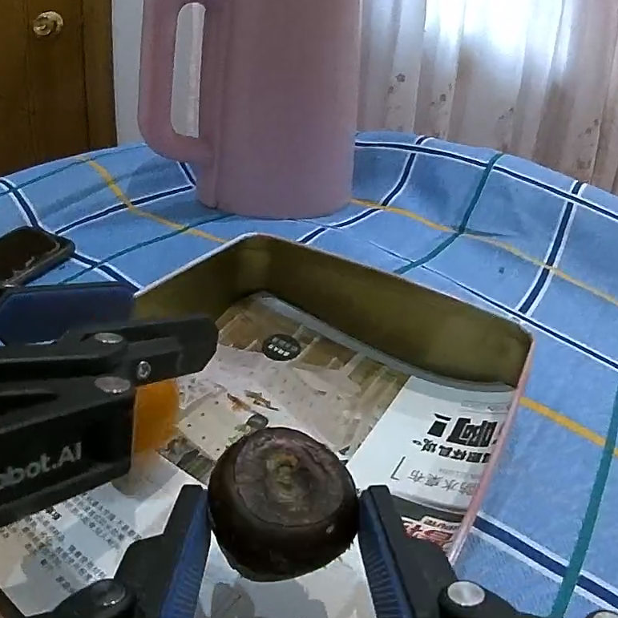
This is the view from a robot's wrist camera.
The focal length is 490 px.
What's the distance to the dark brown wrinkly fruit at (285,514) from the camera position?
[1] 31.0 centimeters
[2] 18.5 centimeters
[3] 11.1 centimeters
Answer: [3] 11.1 centimeters
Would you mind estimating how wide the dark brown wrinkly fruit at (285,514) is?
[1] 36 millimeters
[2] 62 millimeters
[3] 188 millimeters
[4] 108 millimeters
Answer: [1] 36 millimeters
